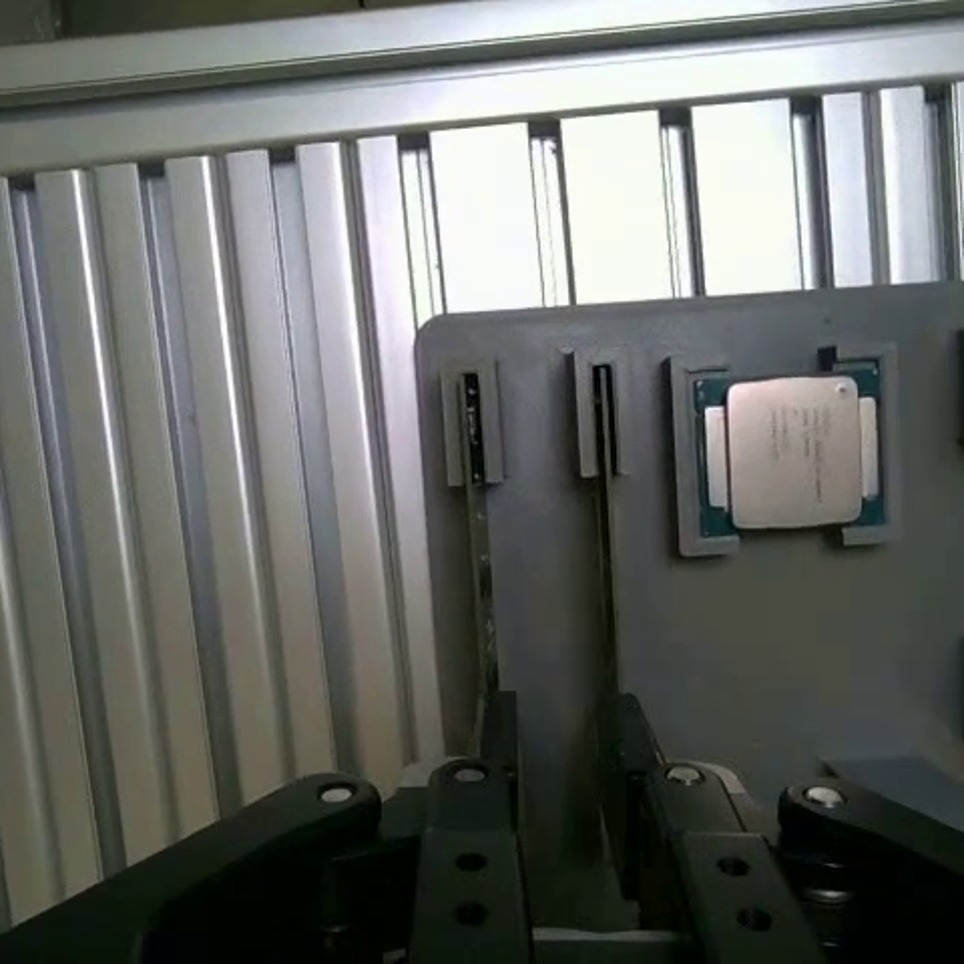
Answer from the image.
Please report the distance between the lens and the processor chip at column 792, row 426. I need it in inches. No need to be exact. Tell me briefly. Looking through the camera, the processor chip at column 792, row 426 is about 9 in away.
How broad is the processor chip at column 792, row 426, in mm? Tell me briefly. The estimated width of the processor chip at column 792, row 426 is 38 mm.
